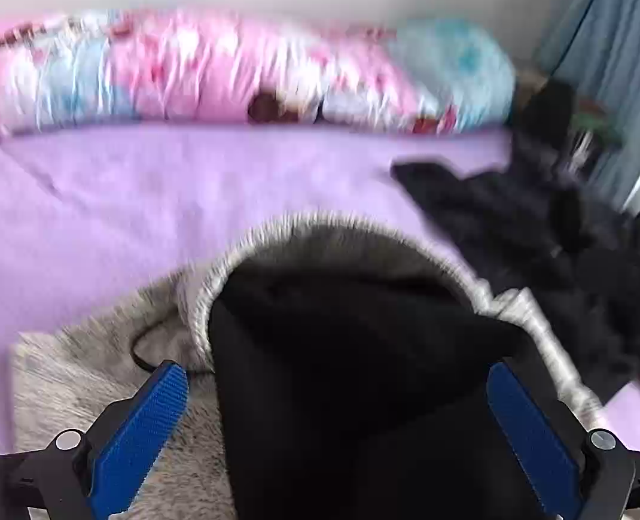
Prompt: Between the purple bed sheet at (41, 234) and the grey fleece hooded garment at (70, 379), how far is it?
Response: About 226mm.

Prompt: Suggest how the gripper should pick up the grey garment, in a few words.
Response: pinch a fold of its fabric

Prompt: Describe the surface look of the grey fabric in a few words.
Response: mottled, heathered grey

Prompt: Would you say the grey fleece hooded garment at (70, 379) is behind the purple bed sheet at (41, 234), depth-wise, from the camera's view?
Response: No.

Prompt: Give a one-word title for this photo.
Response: Laundry

